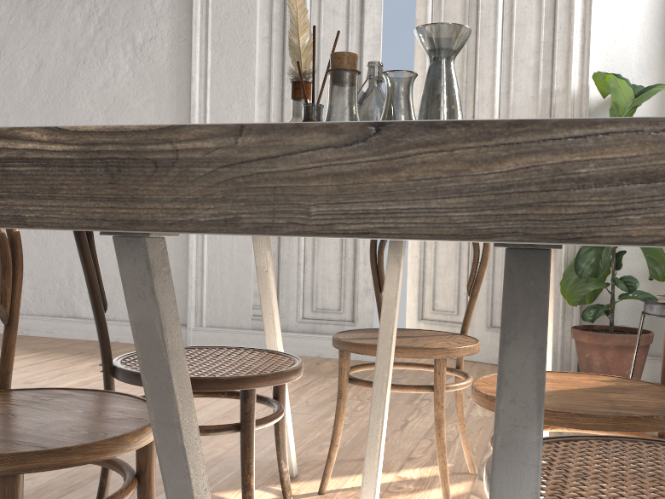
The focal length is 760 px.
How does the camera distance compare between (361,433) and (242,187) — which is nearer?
(242,187)

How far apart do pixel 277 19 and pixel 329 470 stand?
3.29 m

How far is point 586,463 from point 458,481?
1340 millimetres

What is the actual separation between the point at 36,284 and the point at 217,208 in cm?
538

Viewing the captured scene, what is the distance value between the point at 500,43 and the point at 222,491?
3.27 meters

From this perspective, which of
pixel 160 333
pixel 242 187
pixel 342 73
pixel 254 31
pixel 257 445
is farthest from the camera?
pixel 254 31

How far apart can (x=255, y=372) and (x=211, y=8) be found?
12.0ft

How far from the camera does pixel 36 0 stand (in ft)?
16.9

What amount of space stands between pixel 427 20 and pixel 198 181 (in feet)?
15.8

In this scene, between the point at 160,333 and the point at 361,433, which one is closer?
the point at 160,333

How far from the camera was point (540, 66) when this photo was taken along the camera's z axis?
4305mm

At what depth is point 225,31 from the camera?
477cm

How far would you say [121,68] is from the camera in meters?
4.98

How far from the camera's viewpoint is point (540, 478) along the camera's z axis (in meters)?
0.56

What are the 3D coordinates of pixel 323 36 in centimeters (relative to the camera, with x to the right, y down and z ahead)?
(-5, -129, 462)

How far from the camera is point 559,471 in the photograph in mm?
992

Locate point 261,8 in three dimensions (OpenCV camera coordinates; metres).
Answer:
(-0.44, -1.49, 4.73)

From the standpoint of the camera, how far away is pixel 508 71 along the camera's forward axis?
444cm

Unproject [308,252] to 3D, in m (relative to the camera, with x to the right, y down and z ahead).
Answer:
(-0.15, 0.02, 4.67)

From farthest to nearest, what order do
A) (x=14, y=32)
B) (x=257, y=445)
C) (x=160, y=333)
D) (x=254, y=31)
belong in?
(x=14, y=32) > (x=254, y=31) > (x=257, y=445) > (x=160, y=333)

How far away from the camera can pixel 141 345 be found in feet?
2.56

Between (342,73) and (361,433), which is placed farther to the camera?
(361,433)

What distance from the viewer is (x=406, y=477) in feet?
7.66
